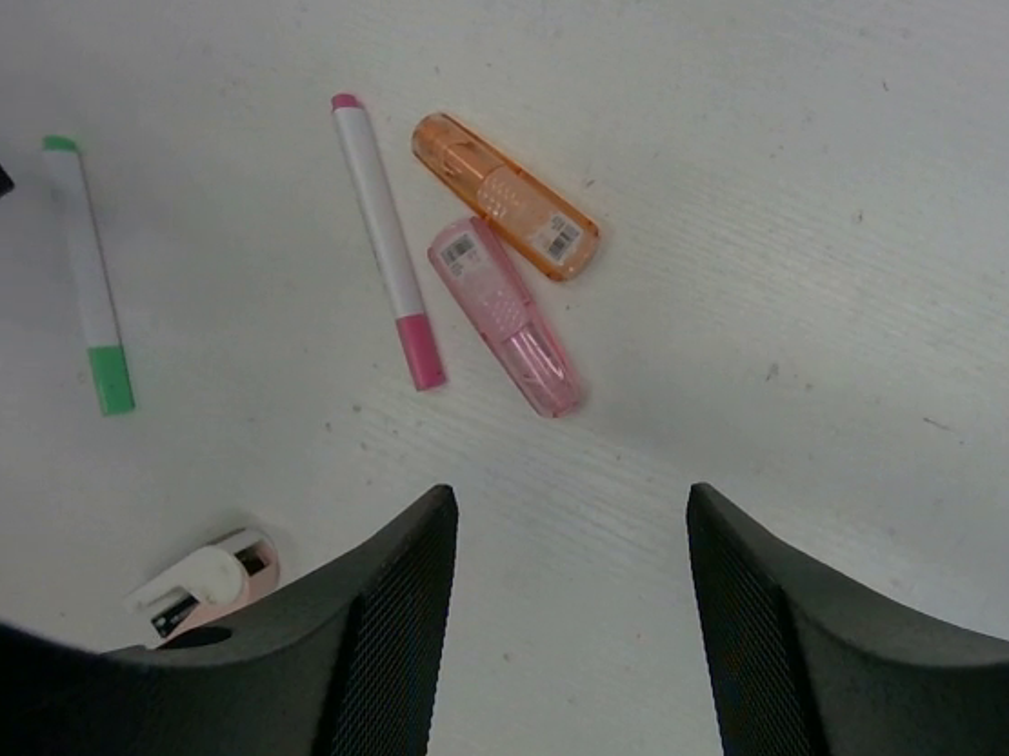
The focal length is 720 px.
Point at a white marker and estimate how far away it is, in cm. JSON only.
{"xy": [357, 139], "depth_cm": 28.5}
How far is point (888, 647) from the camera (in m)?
0.07
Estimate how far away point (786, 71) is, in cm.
26.3
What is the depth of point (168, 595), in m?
0.30
